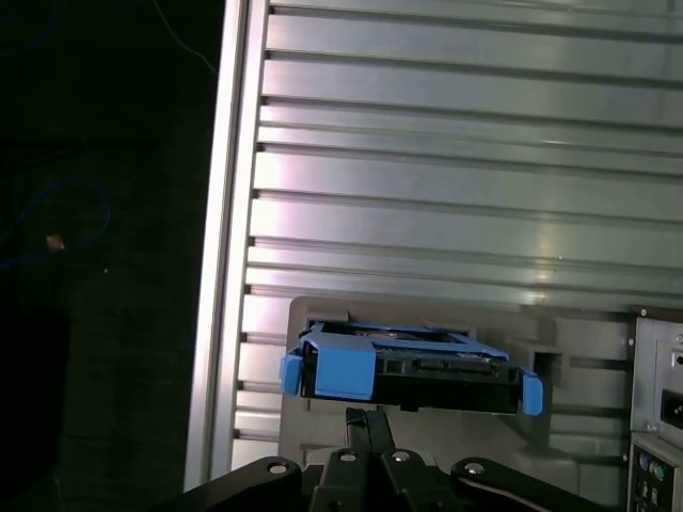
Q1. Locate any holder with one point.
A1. 320,427

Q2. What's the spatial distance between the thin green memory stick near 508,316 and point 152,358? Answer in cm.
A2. thin green memory stick not visible

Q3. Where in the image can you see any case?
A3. 657,427

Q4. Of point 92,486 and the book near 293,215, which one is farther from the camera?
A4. book not found

